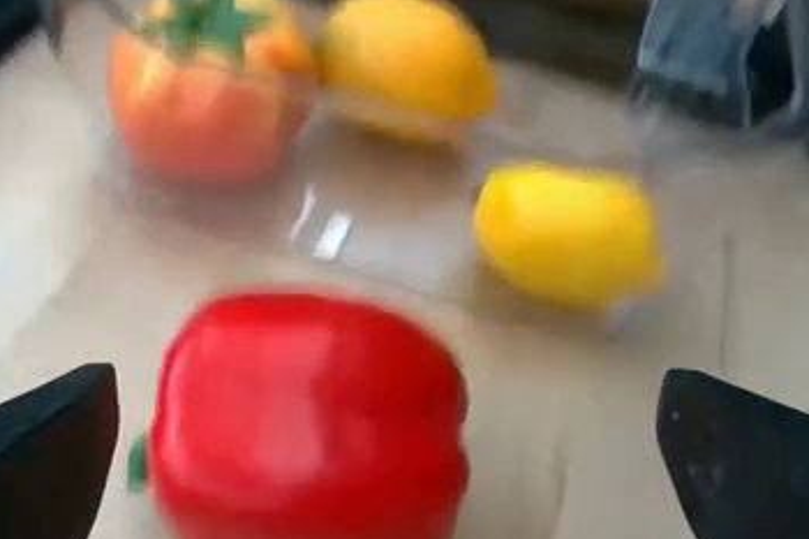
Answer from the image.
If you swept your eyes down from the top edge of the picture, which of the orange tomato @ (204, 82) or the red pepper @ (308, 438) would you come to first? Return JSON. -> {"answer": "the orange tomato"}
Would the red pepper @ (308, 438) need a longer hook than the orange tomato @ (204, 82) to pull it in to the camera? Return JSON. -> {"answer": "no"}
If the camera faces along -z, as in OpenGL, which would have the smaller z coordinate, the orange tomato @ (204, 82) or the red pepper @ (308, 438)? Return JSON. -> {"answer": "the orange tomato"}
